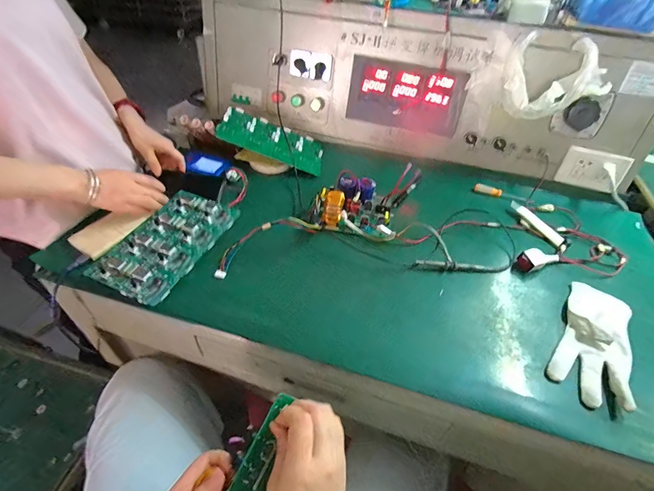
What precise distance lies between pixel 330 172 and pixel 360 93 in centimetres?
19.6

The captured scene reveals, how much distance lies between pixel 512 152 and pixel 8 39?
0.95 metres

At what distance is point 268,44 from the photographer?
31.64 inches

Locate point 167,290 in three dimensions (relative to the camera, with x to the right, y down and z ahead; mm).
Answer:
(-244, 68, 530)

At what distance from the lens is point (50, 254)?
58.1 cm

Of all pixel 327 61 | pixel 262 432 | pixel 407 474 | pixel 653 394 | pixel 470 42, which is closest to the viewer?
pixel 262 432

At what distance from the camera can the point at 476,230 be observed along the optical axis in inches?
26.58

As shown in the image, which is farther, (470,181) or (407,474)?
(470,181)

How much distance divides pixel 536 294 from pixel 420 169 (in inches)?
14.64

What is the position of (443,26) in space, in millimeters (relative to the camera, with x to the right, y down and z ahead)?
(233, -437, 692)

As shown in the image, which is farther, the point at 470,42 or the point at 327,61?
the point at 327,61

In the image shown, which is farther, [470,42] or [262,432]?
[470,42]

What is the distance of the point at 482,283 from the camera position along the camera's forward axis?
0.57m

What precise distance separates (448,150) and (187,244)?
0.60m

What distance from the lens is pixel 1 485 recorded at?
2.077ft

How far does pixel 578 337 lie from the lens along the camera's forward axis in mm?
507

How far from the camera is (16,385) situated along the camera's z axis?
74.6 centimetres

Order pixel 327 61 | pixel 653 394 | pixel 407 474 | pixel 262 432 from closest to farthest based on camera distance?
pixel 262 432, pixel 653 394, pixel 407 474, pixel 327 61

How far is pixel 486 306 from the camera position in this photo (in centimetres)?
54.2

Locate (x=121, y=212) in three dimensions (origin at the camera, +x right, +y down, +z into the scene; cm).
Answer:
(-36.1, -5.7, 60.8)

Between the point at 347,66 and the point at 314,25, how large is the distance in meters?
0.11

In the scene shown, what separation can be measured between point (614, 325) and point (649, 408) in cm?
12.2

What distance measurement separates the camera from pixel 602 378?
0.46 m
